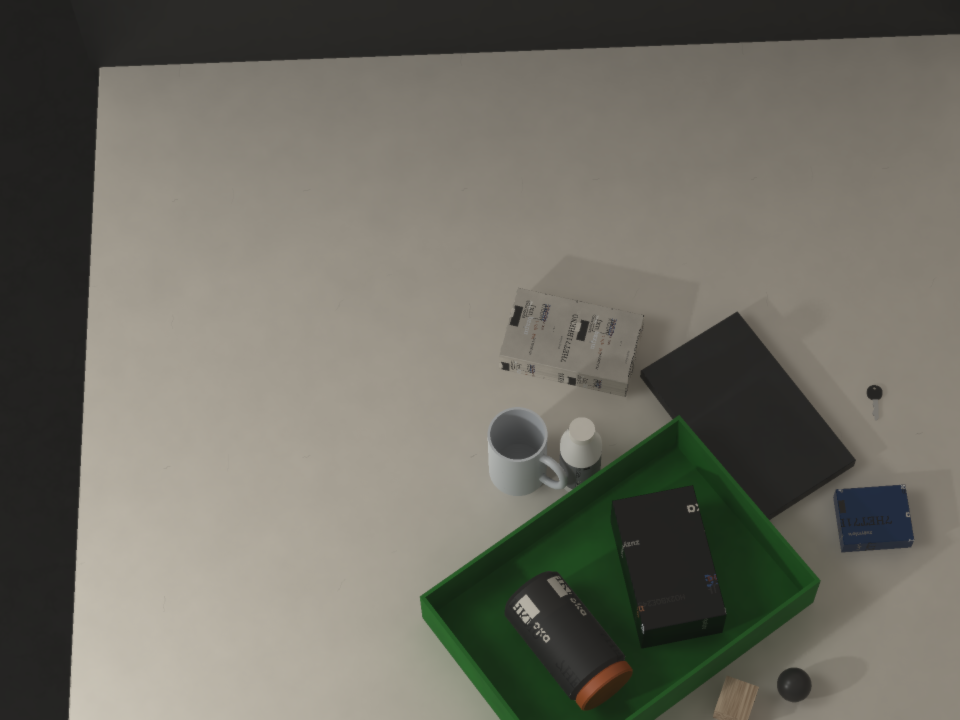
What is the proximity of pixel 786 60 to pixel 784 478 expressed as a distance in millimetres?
607

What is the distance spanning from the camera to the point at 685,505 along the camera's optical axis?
8.641ft

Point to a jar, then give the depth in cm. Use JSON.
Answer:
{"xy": [568, 640], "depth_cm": 255.2}

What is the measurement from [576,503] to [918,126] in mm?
705

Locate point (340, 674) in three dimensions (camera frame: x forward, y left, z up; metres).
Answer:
(2.625, 0.162, -0.366)

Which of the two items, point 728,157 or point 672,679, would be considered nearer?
point 672,679

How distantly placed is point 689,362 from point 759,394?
0.309 feet

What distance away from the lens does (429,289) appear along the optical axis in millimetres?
2841

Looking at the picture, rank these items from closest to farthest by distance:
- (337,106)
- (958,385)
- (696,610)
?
(696,610) < (958,385) < (337,106)

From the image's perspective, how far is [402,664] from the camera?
2629 millimetres

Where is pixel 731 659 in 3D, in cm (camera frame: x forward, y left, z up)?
(260.7, -29.1, -34.6)

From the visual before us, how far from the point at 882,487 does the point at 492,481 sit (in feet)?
1.529

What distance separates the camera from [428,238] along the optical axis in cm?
287.2

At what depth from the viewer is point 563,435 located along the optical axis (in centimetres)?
263.7

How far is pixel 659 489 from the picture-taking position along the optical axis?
2.714 m

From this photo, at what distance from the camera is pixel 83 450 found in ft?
9.037

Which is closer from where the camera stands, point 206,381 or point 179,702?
point 179,702

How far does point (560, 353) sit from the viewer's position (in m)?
2.753
